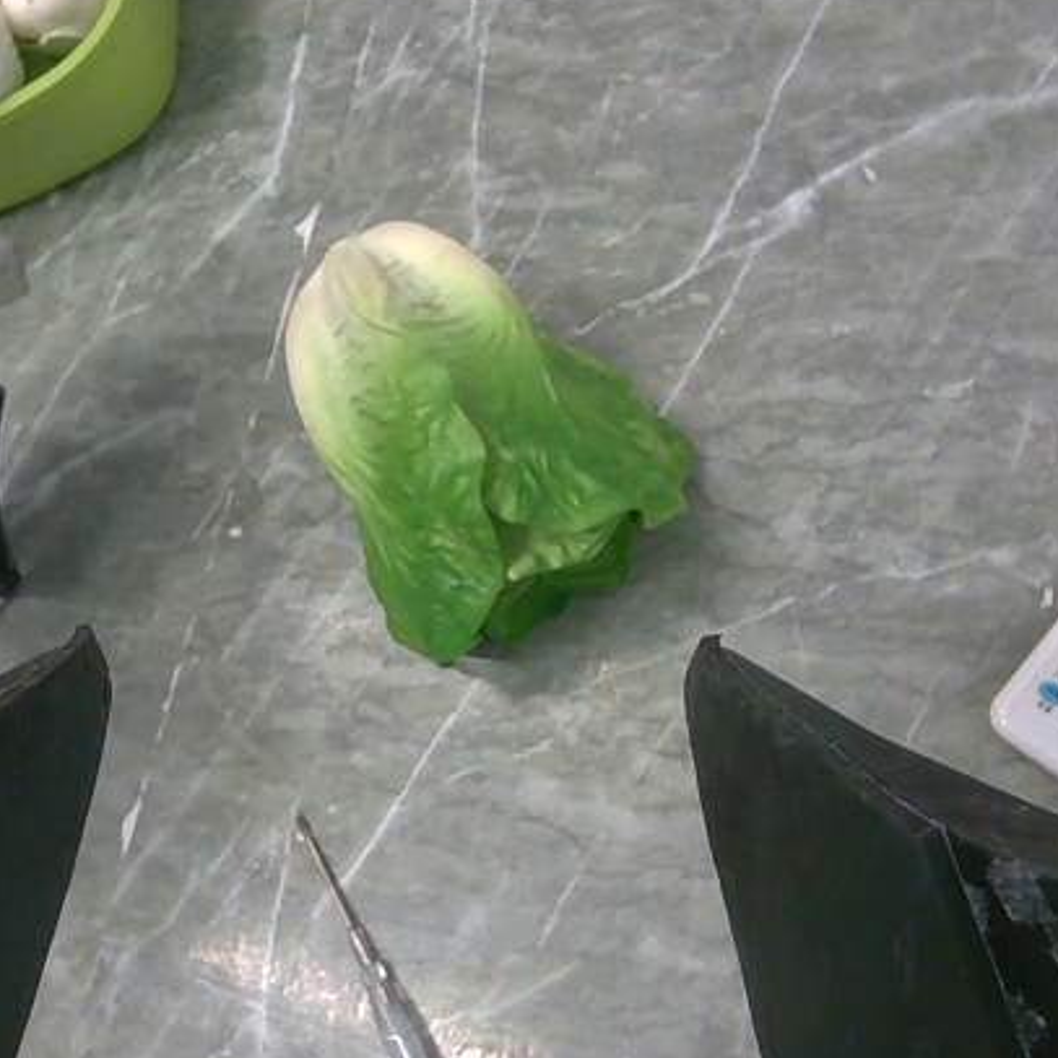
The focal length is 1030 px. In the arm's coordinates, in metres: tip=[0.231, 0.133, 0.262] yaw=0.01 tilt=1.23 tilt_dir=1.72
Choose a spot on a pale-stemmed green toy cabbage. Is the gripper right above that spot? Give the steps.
Pale-stemmed green toy cabbage: at (503, 466)
Where the gripper would land: (678, 798)
Offset right in the picture ~ -0.033 m
Offset up in the picture ~ 0.099 m
Picture right, in the arm's axes = (cos(yaw), sin(yaw)) = (cos(0.01), sin(0.01)) = (1.000, 0.010)
Picture up, in the arm's axes = (-sin(yaw), cos(yaw)) = (-0.010, 1.000)
Move = offset right * picture right + offset up * picture up = -0.033 * (1.000, 0.010) + 0.099 * (-0.010, 1.000) = (-0.034, 0.099) m
Target = tip + move = (0.231, 0.133) + (-0.034, 0.099) = (0.197, 0.232) m
Distance to move = sqrt((-0.034)**2 + 0.099**2) = 0.105 m
Lined up (within 0.02 m)? 0.105 >= 0.02, so no
